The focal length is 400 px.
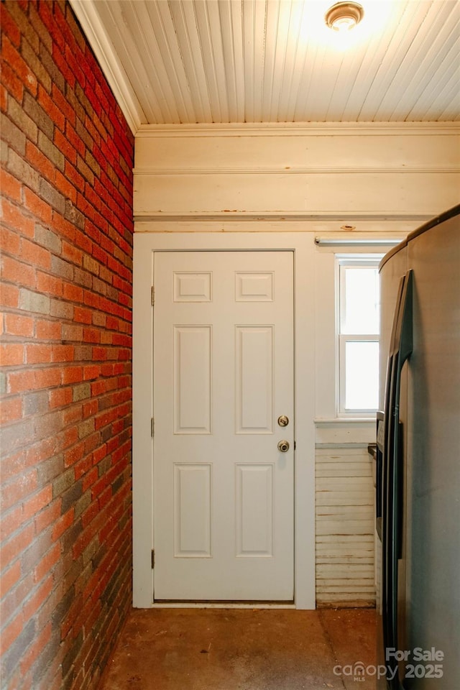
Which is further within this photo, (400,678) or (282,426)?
(282,426)

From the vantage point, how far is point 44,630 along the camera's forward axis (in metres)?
1.18

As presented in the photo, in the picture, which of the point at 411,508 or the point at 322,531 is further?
the point at 322,531

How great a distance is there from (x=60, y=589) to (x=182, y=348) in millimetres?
1246

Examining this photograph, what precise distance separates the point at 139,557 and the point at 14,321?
1.67 m

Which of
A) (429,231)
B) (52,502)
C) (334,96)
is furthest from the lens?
(334,96)

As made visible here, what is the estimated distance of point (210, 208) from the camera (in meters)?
2.21

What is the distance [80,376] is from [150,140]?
144 cm

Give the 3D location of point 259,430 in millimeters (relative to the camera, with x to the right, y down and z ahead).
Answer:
(164, 474, 2223)

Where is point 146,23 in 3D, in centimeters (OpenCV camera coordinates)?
(-32, -122, 153)

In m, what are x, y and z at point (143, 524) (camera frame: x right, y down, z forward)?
(-0.47, 0.97, 2.19)

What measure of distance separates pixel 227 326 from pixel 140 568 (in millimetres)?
1389

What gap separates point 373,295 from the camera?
2336mm

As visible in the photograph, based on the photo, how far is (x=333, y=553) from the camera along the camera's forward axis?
2.21 m

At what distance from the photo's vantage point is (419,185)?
221 cm

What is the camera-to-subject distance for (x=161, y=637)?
1949 mm

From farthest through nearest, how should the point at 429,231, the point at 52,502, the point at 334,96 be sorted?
the point at 334,96
the point at 52,502
the point at 429,231

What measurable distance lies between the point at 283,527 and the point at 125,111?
7.60 feet

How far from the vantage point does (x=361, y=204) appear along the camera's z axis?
2.21m

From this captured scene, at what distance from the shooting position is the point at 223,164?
2203 millimetres

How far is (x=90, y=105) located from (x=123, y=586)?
219 centimetres

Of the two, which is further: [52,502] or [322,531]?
[322,531]

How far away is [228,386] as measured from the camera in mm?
2227
